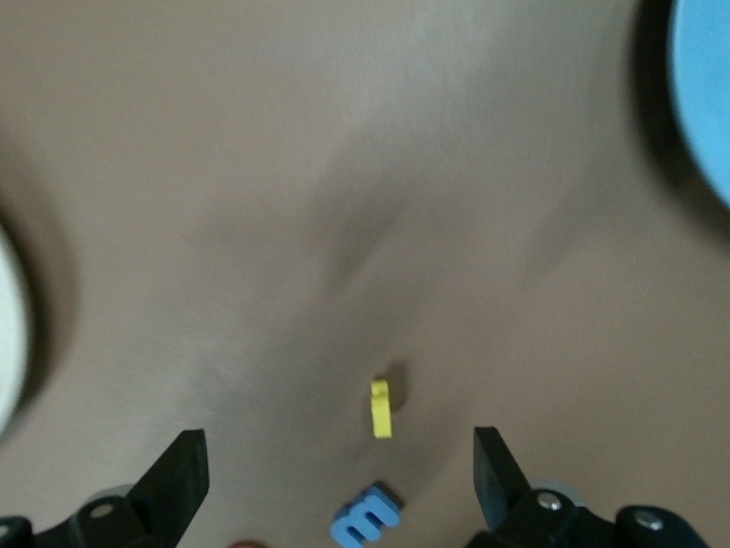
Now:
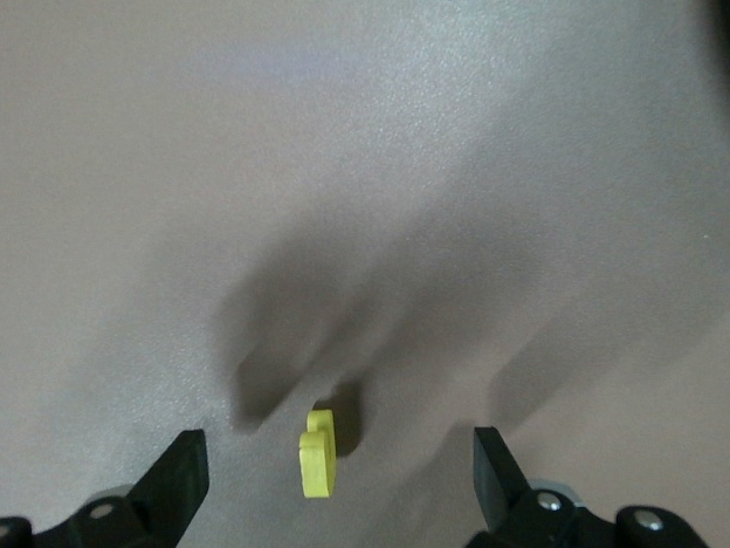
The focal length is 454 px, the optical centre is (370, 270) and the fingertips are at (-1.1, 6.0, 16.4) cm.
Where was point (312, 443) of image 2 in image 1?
[379, 402]
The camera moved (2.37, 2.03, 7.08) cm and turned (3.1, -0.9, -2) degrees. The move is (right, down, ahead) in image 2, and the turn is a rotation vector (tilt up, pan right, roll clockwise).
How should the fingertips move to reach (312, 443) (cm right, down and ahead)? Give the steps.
Match in image 1: (379, 402)
Lens distortion: small
With the camera's turn undone = (379, 402) rotated by (-3.1, 0.9, 2) degrees = (381, 430)
Parallax in x = 381 - 312 = 69 px
Pixels from centre = 381 - 370 = 11 px
Depth = (focal length · move right - pixels from centre · move ahead) / parallax = (454 · 2.37 - 11 · 7.08) / 69 = (1075.98 - 77.88) / 69 = 998.1 / 69 = 14.5 cm
Right of the camera = (x - centre x) · depth / focal length = (312 - 370) · 14.5 / 454 = -1.9 cm
Down from the camera = (y - centre y) · depth / focal length = (443 - 270) · 14.5 / 454 = 5.5 cm
Offset = (right, down, depth) - fingertips = (-1.9, 5.5, 14.5) - (-1.1, 6.0, 16.4) = (-0.8, -0.5, -1.9) cm
Between the fingers? yes
